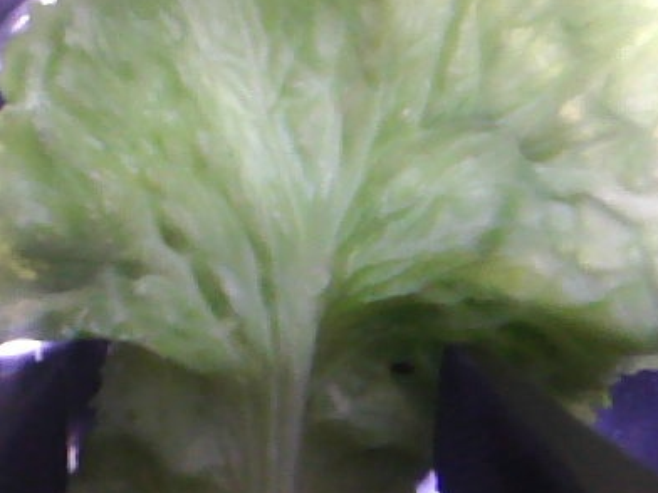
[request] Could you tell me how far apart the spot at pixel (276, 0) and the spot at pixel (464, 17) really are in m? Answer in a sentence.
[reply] The 3D distance between the spot at pixel (276, 0) and the spot at pixel (464, 17) comes to 0.026 m.
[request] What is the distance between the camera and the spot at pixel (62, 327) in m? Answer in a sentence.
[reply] The z-distance from the camera to the spot at pixel (62, 327) is 0.110 m.
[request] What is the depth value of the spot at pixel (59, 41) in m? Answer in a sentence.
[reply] Measured from the camera, the spot at pixel (59, 41) is 0.102 m away.
